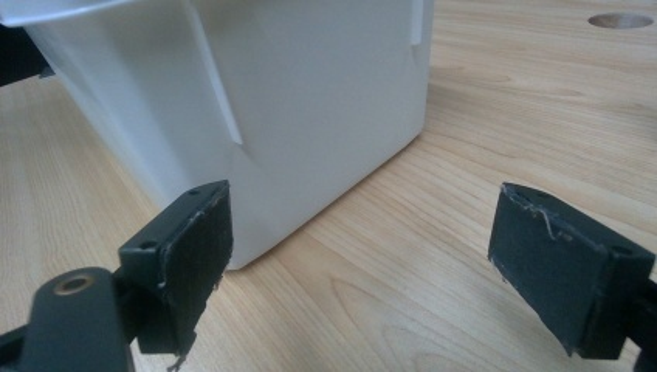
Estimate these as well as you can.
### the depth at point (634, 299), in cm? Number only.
6.2

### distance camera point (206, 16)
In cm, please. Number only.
9.5

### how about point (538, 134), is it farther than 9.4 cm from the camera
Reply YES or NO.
YES

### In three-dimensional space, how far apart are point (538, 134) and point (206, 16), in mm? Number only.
202

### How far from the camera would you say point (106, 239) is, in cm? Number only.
19.1

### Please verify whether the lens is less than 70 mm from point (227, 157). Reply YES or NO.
NO

